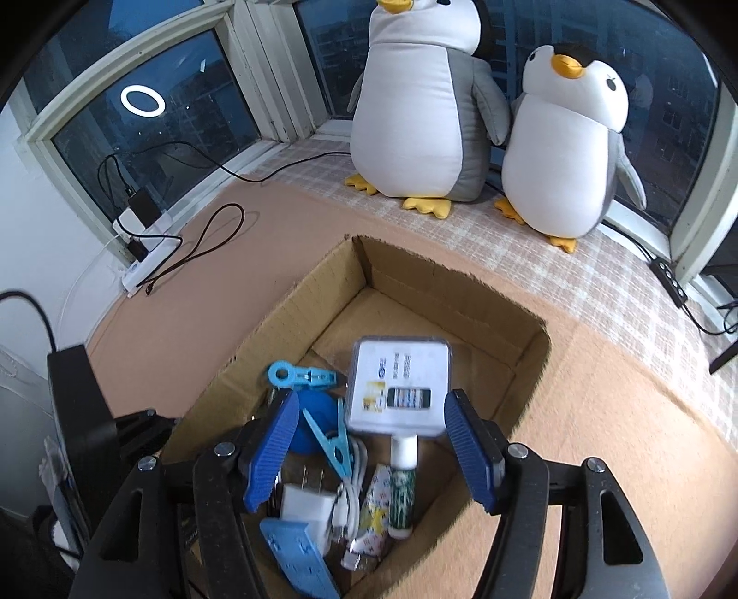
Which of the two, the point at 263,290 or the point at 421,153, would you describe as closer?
the point at 421,153

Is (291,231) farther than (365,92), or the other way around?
(291,231)

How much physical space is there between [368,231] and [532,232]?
187 millimetres

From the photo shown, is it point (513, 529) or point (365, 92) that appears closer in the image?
point (513, 529)

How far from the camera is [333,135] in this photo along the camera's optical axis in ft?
1.556

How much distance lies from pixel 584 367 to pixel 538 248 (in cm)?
13.5

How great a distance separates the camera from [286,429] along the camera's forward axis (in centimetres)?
9.9

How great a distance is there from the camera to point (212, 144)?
0.432m

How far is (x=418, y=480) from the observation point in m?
0.173

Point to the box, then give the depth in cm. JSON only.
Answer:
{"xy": [461, 295], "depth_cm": 19.2}

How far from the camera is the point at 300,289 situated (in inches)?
8.10

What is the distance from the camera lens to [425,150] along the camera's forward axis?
0.253 m

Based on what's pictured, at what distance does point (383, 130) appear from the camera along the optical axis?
0.843 ft

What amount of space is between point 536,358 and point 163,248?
1.718 feet

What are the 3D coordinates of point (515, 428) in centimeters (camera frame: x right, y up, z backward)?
(7.5, -5.6, -12.5)

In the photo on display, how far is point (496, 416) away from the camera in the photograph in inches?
6.88

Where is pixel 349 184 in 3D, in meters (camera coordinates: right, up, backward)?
(-0.029, 0.188, -0.365)

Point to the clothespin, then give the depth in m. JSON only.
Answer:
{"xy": [300, 376], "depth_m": 0.208}

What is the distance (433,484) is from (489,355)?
0.347ft
